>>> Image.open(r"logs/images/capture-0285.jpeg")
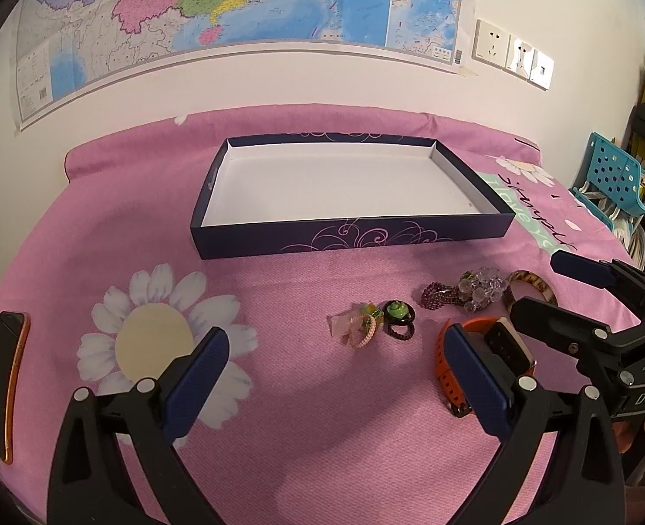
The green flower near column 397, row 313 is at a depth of 157 mm.
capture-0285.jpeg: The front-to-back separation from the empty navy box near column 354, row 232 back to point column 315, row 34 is 91 mm.
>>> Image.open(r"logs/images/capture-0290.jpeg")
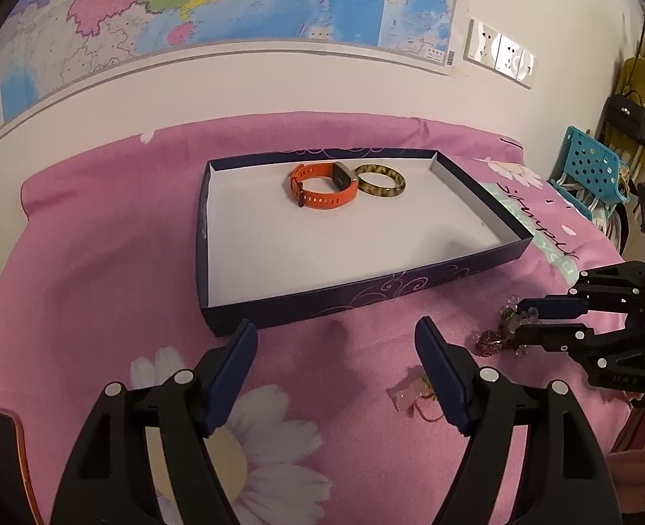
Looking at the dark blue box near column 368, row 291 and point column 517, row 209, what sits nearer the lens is the dark blue box near column 368, row 291.
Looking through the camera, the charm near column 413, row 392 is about 134 mm away.
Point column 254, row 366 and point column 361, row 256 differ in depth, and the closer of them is point column 254, row 366.
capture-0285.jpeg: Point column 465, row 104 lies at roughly 385 mm from the camera.
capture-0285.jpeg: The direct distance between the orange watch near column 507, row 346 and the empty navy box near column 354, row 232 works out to 130 mm.
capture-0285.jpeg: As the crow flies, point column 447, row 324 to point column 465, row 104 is 444 mm.
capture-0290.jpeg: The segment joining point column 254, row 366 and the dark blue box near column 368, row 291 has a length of 81 mm.
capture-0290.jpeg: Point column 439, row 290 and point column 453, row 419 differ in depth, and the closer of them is point column 453, row 419.
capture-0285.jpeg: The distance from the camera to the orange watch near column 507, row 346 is 122 mm.
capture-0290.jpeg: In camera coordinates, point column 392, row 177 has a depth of 297 mm.
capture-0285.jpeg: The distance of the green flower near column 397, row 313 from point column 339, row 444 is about 84 mm.
